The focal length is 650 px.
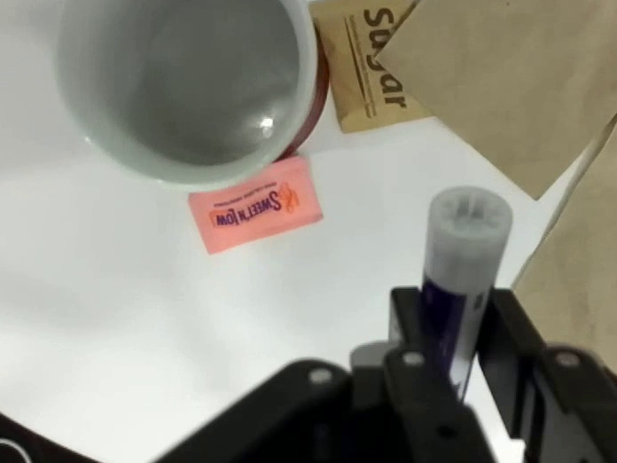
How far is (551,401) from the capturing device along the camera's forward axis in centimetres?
11.5

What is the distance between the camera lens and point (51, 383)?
34.6cm

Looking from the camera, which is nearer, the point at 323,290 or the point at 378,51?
the point at 378,51

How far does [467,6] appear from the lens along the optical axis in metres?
0.312

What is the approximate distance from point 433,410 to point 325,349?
0.791 ft

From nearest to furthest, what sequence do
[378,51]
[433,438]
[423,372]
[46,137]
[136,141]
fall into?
1. [433,438]
2. [423,372]
3. [136,141]
4. [378,51]
5. [46,137]

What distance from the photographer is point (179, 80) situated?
307mm

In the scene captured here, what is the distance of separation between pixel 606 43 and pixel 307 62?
0.159m

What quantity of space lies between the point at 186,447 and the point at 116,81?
0.194 meters

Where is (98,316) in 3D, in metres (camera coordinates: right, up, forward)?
(-0.109, -0.044, 0.342)

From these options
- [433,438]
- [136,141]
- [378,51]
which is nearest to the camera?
[433,438]

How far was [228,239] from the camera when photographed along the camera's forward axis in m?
0.327

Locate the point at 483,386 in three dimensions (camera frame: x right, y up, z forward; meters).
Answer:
(0.094, -0.083, 0.342)

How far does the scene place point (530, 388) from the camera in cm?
12.9

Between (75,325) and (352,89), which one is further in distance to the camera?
(75,325)

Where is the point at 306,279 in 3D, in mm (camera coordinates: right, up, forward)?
(-1, -25, 335)

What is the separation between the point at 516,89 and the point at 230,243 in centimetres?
15.8

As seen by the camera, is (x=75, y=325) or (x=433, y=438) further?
(x=75, y=325)

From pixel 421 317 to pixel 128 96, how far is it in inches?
6.80

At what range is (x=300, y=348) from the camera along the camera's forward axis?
13.36 inches

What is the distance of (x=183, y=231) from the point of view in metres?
0.334

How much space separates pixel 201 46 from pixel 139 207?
0.282 feet

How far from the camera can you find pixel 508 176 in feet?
1.044
